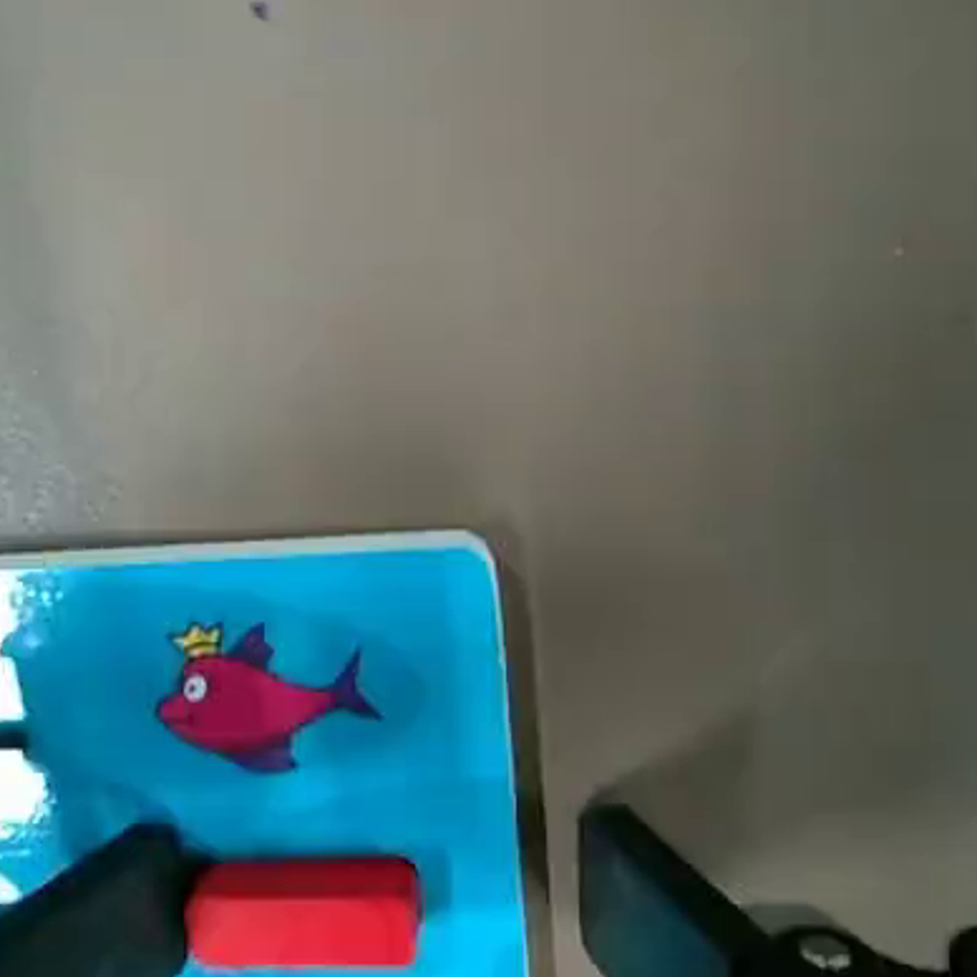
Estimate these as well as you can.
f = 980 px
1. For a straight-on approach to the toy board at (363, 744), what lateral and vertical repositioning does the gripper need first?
Slide 0.3cm to the left and 1.7cm up.
